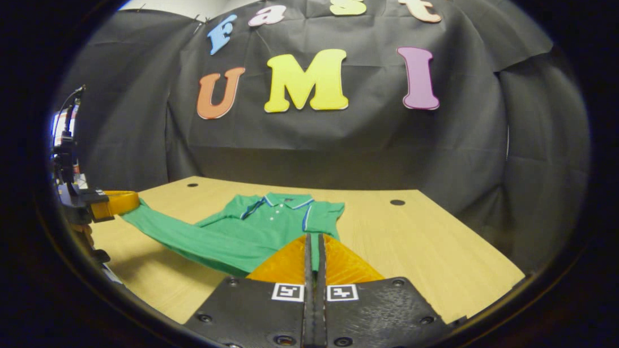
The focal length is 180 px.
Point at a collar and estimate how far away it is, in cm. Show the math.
Pixel: (295, 201)
Edge pixels: (264, 199), (311, 202)
Span in the image = sqrt((311 - 264)^2 + (202 - 199)^2) = 47 px
True span: about 15.5 cm
Distance from the camera = focal length * true span / span in the image = 180 * 15.5 / 47 = 59.4 cm
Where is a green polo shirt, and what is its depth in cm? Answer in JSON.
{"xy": [239, 232], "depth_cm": 37.8}
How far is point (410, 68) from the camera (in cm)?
54.7
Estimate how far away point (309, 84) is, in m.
0.671
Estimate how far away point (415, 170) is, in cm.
65.5
